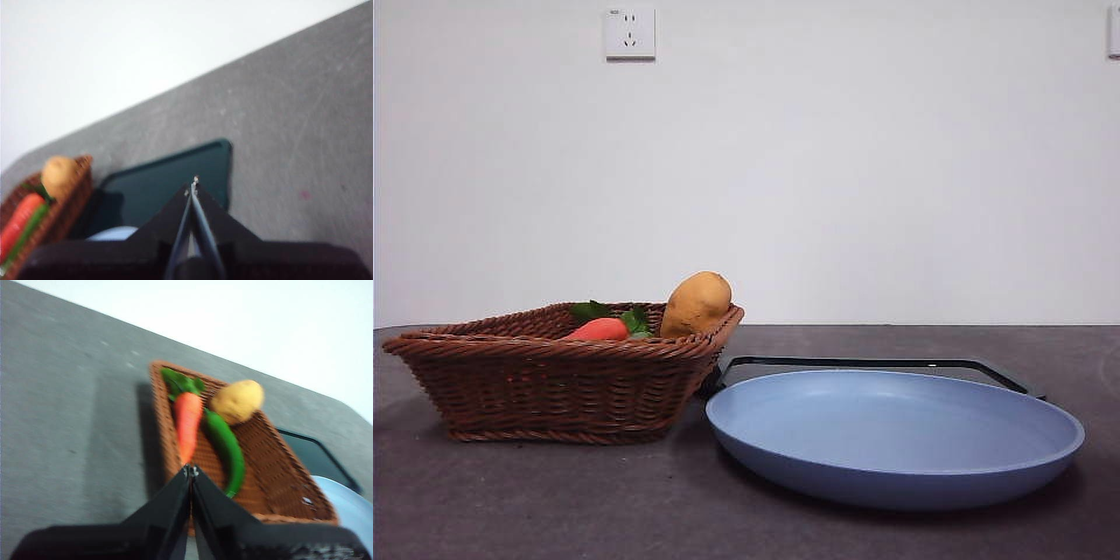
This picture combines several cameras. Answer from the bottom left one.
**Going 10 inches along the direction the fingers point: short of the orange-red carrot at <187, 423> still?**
No

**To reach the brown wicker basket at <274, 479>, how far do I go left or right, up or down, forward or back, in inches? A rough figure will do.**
4 inches to the right / 5 inches down / 7 inches forward

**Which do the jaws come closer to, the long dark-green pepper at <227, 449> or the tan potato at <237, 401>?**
The long dark-green pepper

